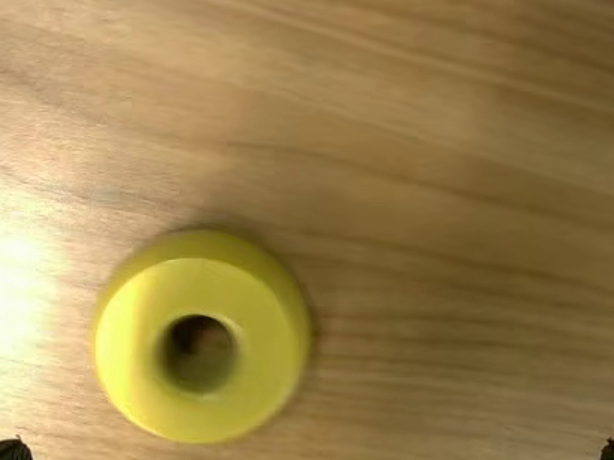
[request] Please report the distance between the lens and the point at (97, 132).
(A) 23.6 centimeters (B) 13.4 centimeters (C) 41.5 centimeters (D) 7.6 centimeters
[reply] B
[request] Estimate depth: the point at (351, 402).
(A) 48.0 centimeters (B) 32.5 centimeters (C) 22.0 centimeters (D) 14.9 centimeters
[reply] D
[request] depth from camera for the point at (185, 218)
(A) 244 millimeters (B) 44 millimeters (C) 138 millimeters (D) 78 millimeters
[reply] C
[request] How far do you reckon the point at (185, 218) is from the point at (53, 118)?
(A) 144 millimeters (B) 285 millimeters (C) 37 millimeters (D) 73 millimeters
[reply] C
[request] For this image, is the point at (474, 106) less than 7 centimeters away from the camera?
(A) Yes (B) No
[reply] B
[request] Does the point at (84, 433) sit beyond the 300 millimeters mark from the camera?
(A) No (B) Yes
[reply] A
